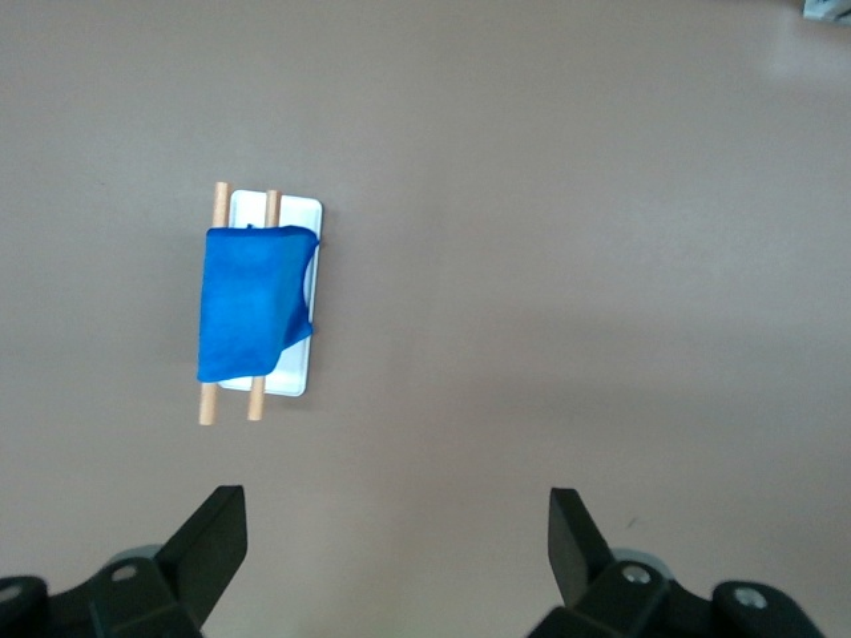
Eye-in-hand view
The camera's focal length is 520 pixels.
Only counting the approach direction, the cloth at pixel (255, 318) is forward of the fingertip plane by 36.0cm.
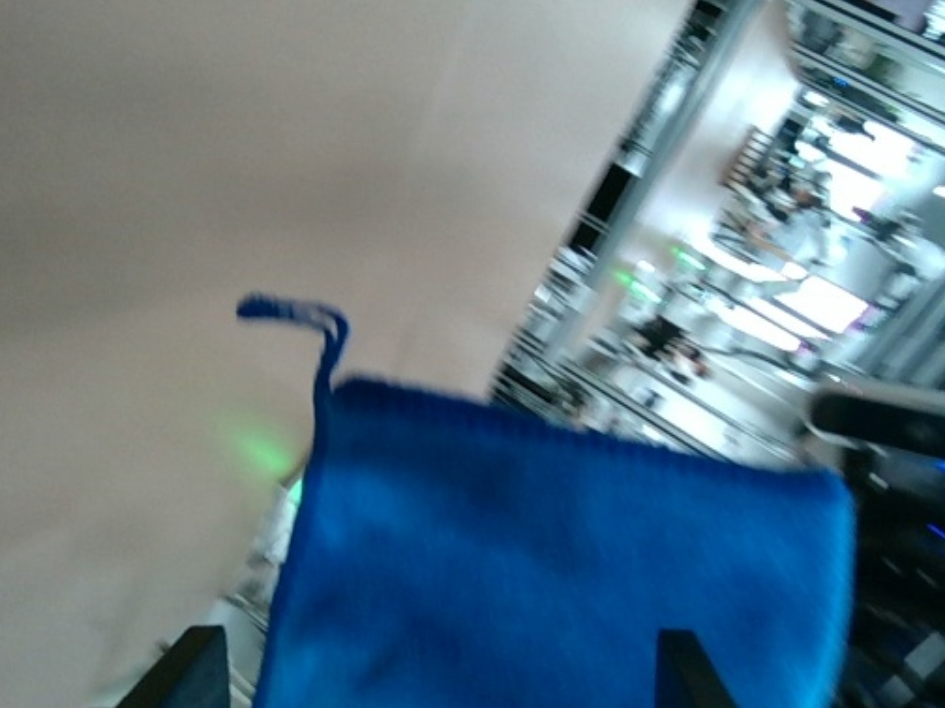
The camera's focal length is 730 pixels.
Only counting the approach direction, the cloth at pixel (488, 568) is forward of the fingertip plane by 2.2cm.
